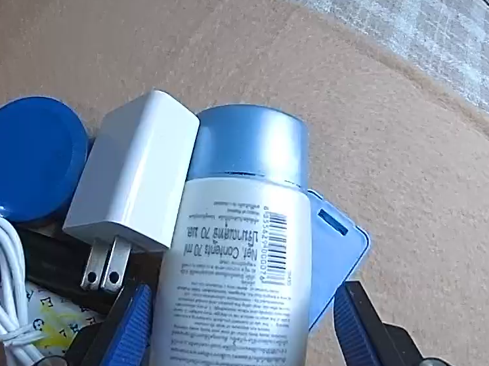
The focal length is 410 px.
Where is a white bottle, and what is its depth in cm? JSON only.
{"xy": [230, 320], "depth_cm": 10.7}
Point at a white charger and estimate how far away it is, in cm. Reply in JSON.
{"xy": [132, 181], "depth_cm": 11.2}
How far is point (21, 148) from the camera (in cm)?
13.2
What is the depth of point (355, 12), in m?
0.20
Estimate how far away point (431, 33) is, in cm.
20.8
